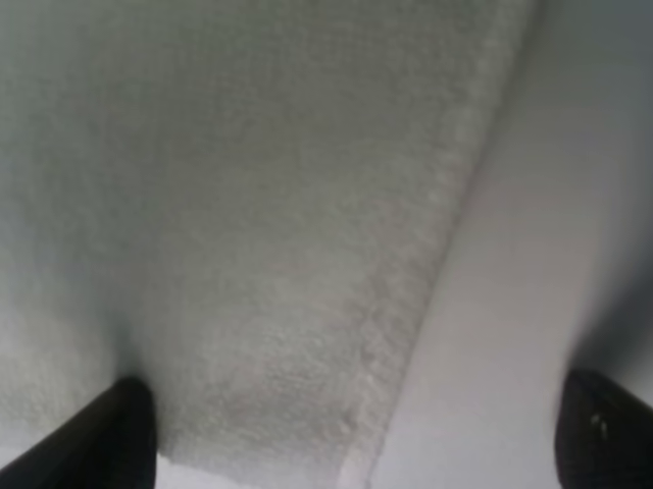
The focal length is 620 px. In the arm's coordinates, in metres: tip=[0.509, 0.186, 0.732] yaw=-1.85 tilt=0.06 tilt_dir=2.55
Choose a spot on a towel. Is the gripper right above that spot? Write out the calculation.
Towel: at (256, 234)
Going straight down, the gripper lands at: (349, 398)
Gap right in the picture: about -0.017 m
Gap up in the picture: about 0.036 m
Picture right, in the arm's axes = (cos(yaw), sin(yaw)) = (cos(-1.85), sin(-1.85)) = (-0.276, -0.961)
Picture up, in the arm's axes = (-sin(yaw), cos(yaw)) = (0.961, -0.276)
Move = gap right * picture right + gap up * picture up = -0.017 * (-0.276, -0.961) + 0.036 * (0.961, -0.276) = (0.039, 0.006) m
New position = tip + move = (0.509, 0.186) + (0.039, 0.006) = (0.548, 0.192) m
Length of the move = sqrt(0.039^2 + 0.006^2) = 0.039 m
Lined up (within 0.02 m)? 0.039 >= 0.02, so no
